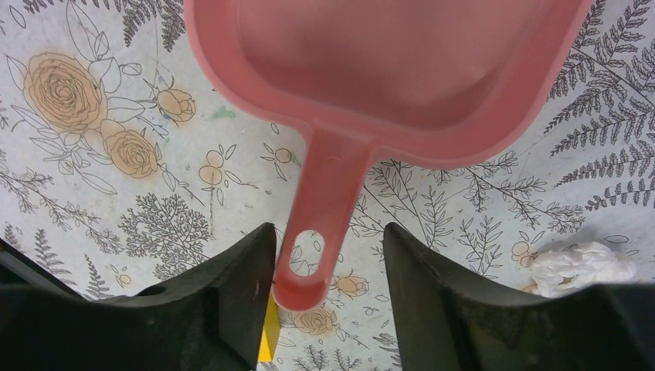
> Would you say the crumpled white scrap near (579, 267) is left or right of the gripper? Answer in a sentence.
The crumpled white scrap near (579, 267) lies to the gripper's right.
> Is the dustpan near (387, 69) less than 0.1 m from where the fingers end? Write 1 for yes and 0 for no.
1
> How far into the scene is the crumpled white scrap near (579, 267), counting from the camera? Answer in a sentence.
Seen from the camera, the crumpled white scrap near (579, 267) lies at a depth of 0.17 m.
